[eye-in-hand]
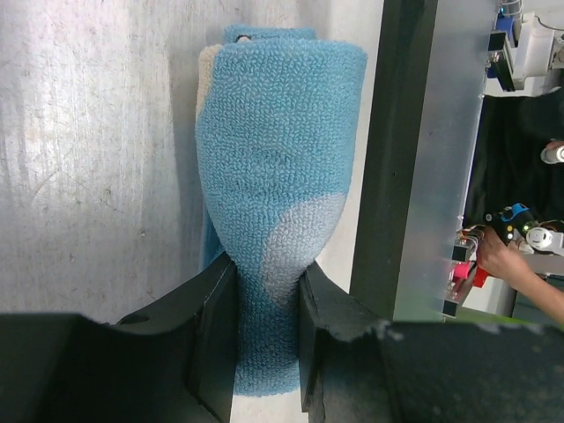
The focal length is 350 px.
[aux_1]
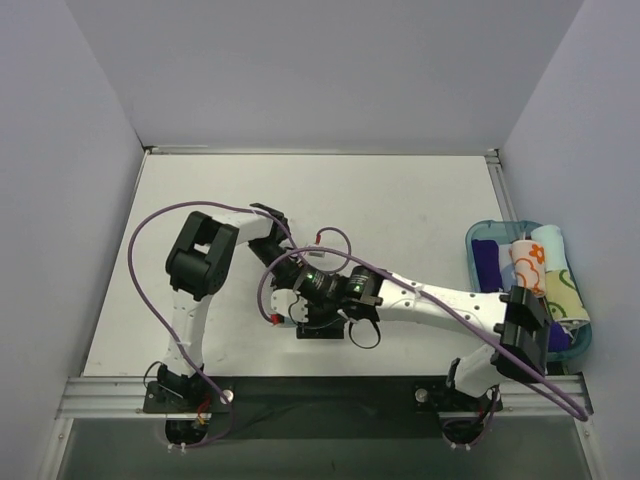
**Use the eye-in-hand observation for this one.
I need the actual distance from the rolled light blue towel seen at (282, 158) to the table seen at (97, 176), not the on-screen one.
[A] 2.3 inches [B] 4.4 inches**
A

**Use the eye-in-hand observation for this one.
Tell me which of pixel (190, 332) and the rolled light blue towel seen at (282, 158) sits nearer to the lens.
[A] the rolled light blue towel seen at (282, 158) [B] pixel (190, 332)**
B

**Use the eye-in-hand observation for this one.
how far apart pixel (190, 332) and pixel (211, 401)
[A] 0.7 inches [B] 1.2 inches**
B

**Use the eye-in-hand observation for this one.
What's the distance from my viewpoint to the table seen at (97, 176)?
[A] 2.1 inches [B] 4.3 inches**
B

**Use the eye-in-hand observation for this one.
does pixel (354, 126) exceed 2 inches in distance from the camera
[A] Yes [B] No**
A

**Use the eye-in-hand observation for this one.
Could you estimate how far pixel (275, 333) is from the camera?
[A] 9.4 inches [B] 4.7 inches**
B

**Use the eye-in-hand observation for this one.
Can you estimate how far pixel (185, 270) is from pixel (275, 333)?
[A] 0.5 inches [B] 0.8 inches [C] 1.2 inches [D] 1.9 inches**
D

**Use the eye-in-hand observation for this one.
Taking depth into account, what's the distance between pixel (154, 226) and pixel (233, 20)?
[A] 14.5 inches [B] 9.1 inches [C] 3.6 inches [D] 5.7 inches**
C

